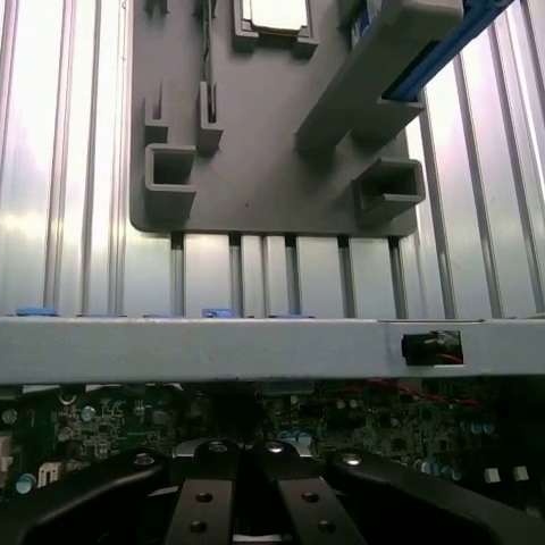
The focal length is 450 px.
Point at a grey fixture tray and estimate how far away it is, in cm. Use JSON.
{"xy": [229, 173], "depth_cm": 31.3}
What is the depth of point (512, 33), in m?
0.400
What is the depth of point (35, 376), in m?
0.109
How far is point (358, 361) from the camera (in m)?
0.125
